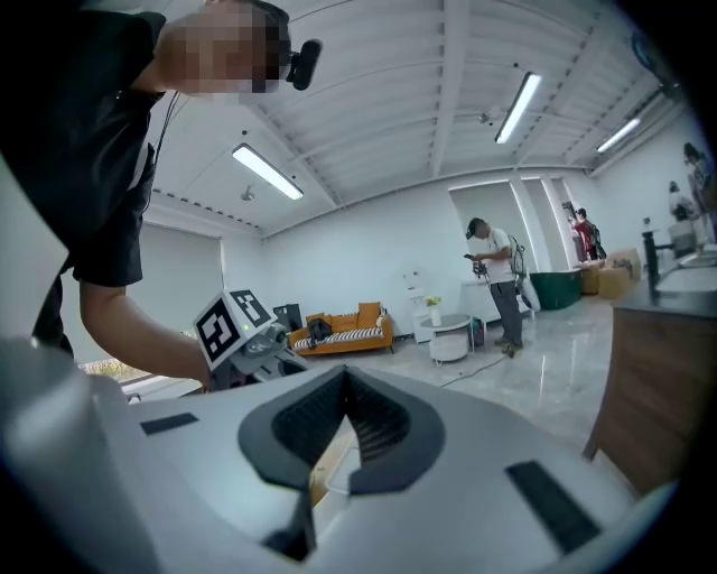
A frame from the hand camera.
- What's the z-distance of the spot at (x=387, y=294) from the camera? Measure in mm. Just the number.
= 3070
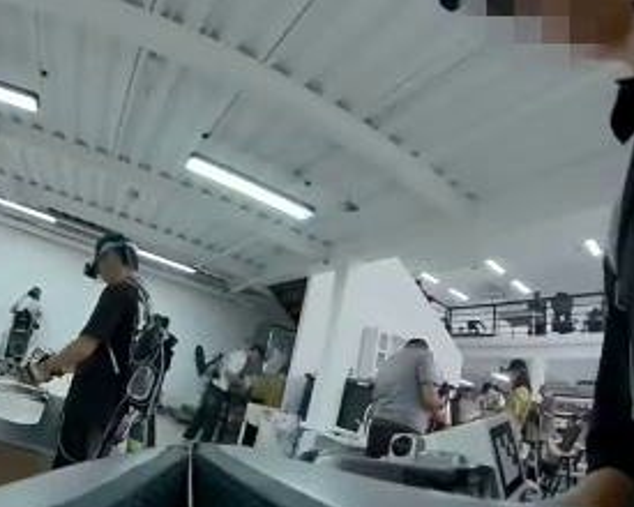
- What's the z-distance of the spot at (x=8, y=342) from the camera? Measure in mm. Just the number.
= 3465
